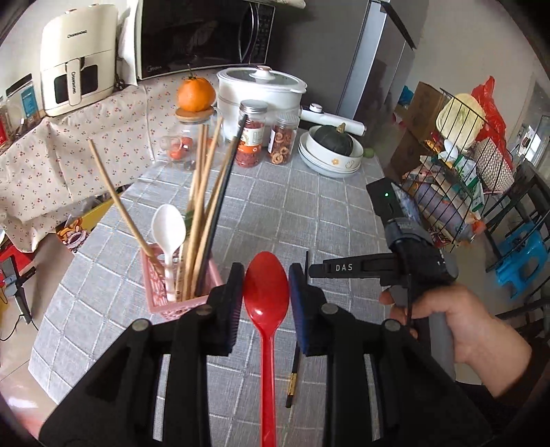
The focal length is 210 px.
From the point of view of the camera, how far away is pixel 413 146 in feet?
3.06

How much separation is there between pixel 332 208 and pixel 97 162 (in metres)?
0.41

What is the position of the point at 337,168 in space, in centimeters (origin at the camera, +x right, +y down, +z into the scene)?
(16.8, -11.2, 46.4)

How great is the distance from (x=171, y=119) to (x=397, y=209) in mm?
642

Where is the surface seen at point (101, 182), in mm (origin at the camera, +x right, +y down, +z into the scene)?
(-469, -98, 464)

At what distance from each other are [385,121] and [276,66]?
845 millimetres

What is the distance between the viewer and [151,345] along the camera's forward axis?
0.06 metres

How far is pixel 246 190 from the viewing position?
42.2 cm

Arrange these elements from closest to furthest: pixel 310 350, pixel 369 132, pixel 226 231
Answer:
1. pixel 310 350
2. pixel 226 231
3. pixel 369 132

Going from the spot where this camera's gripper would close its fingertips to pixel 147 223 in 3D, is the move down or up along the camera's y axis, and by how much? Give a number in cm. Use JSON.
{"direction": "up", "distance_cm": 2.3}

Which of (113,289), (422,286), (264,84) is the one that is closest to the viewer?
(422,286)

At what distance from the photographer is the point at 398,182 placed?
3.554ft

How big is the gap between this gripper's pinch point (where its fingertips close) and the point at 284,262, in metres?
0.20

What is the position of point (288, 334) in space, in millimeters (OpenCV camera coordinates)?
(31, 160, 254)

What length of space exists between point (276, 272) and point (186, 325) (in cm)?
6.1

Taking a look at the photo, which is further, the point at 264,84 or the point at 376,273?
the point at 264,84

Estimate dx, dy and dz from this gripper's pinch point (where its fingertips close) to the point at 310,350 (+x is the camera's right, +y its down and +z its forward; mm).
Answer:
(17, 16, -64)

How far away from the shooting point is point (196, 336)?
0.06 m

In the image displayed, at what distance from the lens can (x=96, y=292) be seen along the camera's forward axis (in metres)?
0.23

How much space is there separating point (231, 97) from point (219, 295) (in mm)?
466

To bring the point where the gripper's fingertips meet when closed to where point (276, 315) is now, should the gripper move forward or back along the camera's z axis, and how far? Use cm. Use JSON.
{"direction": "back", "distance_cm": 2.7}

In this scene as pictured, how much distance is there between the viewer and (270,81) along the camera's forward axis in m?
0.44

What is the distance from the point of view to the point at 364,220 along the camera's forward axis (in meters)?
0.42

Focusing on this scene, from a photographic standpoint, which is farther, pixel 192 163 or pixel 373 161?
pixel 373 161

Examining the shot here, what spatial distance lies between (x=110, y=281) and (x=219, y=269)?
0.18 metres

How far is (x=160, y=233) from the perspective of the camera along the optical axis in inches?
7.69

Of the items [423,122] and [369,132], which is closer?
[423,122]
